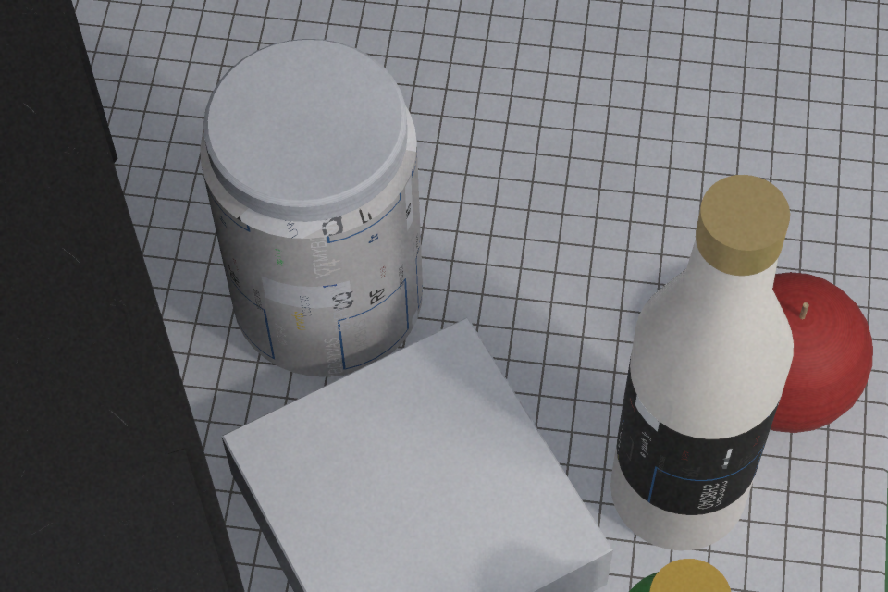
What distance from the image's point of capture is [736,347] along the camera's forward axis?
0.682 meters

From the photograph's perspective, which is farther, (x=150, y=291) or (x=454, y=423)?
(x=454, y=423)

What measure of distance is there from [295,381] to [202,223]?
9.7 cm

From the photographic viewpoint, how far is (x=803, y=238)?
90.0 cm

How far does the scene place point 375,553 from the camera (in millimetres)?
780

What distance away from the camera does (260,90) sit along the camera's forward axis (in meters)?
0.764

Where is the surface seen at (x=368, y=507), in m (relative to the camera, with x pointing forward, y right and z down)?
(0.790, -0.031, 0.088)

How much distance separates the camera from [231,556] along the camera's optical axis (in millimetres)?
614

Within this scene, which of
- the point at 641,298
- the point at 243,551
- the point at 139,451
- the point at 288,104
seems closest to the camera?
the point at 139,451

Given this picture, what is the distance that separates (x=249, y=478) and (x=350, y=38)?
0.266 m

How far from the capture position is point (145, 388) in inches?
21.54

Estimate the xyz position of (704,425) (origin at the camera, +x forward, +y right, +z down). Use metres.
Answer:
(0.714, 0.098, 0.049)

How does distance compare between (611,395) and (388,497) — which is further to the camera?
(611,395)

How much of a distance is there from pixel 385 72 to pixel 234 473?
191mm

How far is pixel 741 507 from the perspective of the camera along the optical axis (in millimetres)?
812

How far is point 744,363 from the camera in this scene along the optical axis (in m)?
0.688

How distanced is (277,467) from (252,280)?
0.261ft
